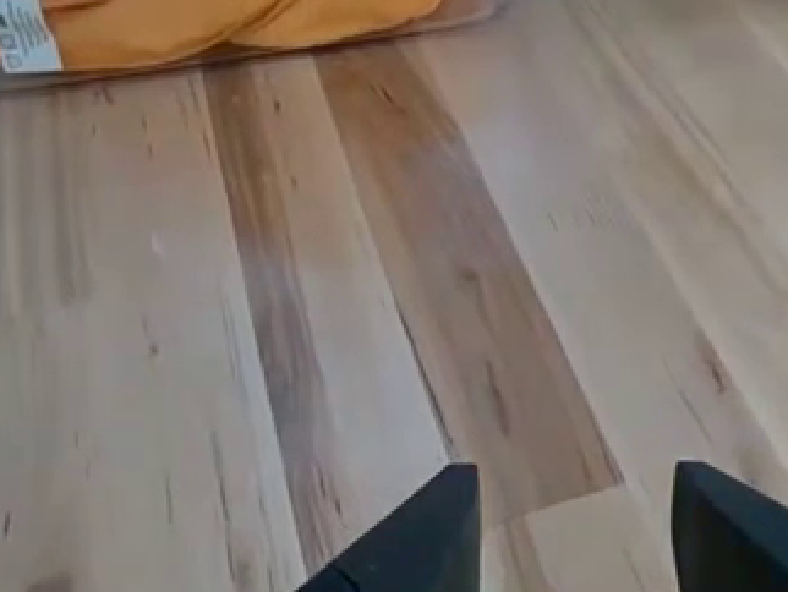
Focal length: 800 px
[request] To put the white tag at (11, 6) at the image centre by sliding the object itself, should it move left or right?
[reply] right
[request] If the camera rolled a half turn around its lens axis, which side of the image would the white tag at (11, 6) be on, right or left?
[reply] right
